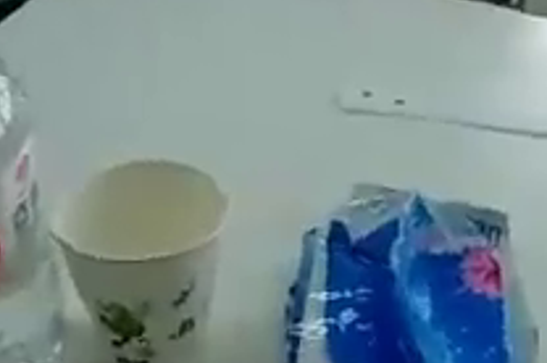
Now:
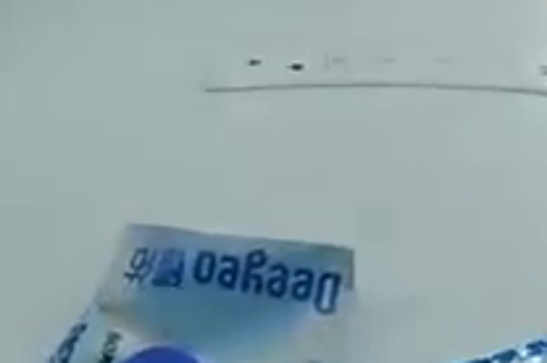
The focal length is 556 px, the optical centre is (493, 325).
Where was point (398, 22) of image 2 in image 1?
[453, 78]
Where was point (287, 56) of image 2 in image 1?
[384, 92]
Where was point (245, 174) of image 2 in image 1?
[396, 171]
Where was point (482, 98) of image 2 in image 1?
[529, 141]
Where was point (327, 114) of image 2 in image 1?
[434, 140]
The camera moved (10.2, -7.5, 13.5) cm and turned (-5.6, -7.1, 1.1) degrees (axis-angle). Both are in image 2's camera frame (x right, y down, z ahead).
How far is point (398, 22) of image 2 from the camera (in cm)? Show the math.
Same point in image 1: (453, 78)
Lens distortion: too large to triangulate
Depth by eye ≈ 42.2 cm
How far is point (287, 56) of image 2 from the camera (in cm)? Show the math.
Same point in image 1: (384, 92)
Lens distortion: too large to triangulate
Depth by eye ≈ 34.9 cm
